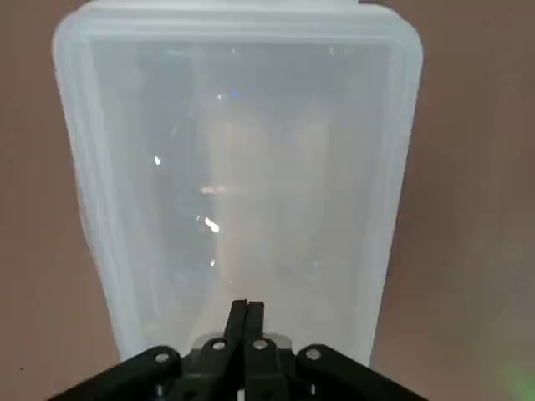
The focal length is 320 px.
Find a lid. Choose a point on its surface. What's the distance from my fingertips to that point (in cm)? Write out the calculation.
Where the fingertips would meet: pixel (250, 315), depth: about 15.6 cm
Lid: pixel (240, 131), depth: about 23.9 cm
Ahead = object depth - fingertip depth = 23.9 - 15.6 = 8.3 cm
Right of the fingertips: about -1.2 cm
Down from the fingertips: about -10.7 cm
Distance = sqrt(ahead^2 + right^2 + down^2) = sqrt(8.3^2 + (-1.2)^2 + (-10.7)^2) = 13.6 cm
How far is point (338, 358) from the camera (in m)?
0.10
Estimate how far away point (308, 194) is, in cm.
26.2
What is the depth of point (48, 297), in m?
0.32
